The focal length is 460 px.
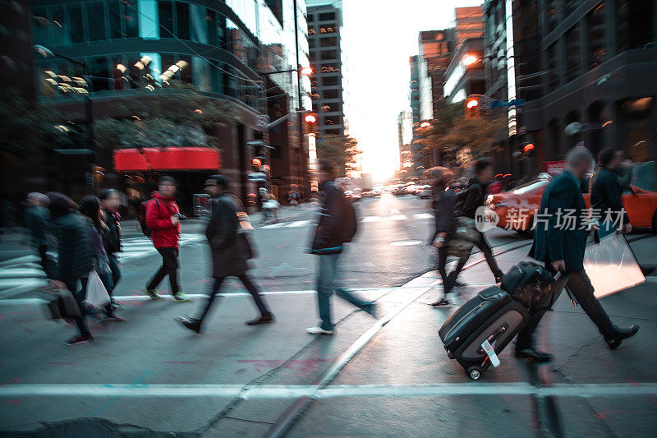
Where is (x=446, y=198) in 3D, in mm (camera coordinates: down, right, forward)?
(-267, 1531, 5965)

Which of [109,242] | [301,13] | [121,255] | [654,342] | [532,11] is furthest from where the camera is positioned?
[301,13]

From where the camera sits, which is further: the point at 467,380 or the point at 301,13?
the point at 301,13

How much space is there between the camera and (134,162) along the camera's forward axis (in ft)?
97.3

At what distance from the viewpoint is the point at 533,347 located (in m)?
3.99

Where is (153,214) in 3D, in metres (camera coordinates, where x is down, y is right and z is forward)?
(-0.07, -2.49, 6.56)

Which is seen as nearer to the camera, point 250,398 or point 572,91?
point 250,398

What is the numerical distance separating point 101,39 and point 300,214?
1685 centimetres

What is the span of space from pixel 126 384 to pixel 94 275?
1635mm

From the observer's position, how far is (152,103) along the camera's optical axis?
24.5 metres

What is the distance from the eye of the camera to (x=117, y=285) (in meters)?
8.56

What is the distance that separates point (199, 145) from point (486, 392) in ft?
81.5

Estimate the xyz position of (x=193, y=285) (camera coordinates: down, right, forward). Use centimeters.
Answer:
(120, -244, 829)

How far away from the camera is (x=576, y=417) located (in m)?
3.02

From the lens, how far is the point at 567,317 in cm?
516

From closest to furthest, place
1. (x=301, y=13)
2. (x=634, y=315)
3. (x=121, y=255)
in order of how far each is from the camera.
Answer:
(x=634, y=315) < (x=121, y=255) < (x=301, y=13)

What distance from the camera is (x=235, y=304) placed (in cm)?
668

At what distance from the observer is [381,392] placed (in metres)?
3.56

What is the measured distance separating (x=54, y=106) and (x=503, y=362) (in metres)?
23.9

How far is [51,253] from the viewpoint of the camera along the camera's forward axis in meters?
7.17

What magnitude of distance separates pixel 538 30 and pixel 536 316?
115ft

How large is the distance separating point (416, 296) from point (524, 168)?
1384 inches
